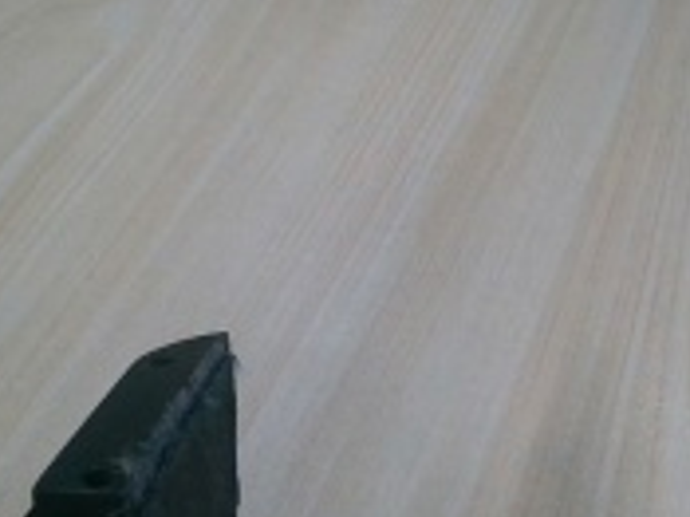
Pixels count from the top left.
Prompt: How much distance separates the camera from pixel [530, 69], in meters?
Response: 0.209 meters

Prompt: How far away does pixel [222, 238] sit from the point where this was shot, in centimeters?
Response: 18.2 centimeters

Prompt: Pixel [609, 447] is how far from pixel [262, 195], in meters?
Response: 0.090 meters

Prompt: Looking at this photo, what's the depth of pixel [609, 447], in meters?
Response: 0.147 meters

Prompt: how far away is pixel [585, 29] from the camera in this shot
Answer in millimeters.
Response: 217 millimeters

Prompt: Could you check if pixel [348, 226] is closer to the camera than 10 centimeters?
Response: no

